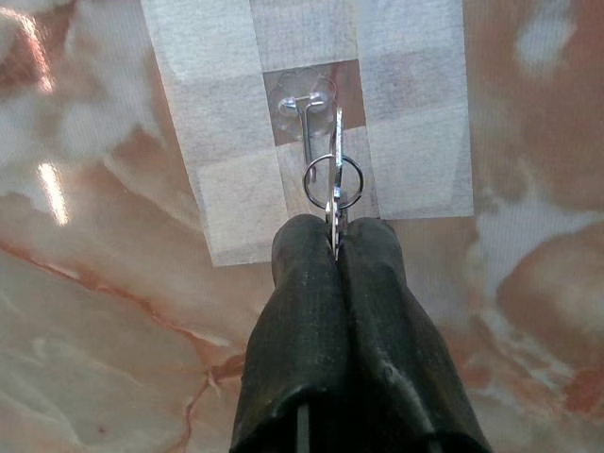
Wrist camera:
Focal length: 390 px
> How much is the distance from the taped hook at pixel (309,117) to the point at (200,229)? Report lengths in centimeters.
6 cm
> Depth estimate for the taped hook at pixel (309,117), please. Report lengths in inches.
5 in
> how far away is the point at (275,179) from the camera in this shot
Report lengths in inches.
5 in
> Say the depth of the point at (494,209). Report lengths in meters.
0.14 m
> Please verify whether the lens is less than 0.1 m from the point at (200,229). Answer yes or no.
no
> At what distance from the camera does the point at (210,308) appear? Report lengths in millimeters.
163 mm
